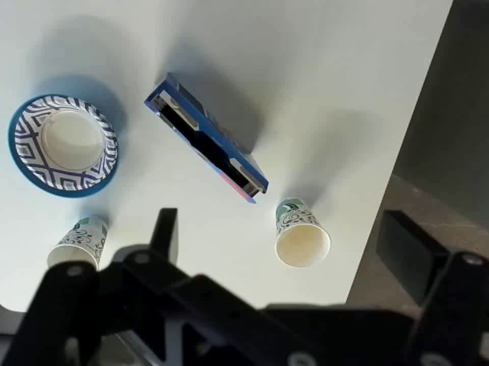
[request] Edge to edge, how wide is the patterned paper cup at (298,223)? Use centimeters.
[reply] Approximately 8.1 centimeters.
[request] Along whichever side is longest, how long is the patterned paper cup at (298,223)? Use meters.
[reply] Approximately 0.120 meters.
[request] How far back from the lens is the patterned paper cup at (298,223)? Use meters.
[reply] Approximately 0.608 meters.
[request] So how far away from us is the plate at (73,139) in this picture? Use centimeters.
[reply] Approximately 61.0 centimeters.
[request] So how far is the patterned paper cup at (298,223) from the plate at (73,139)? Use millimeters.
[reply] Approximately 392 millimeters.
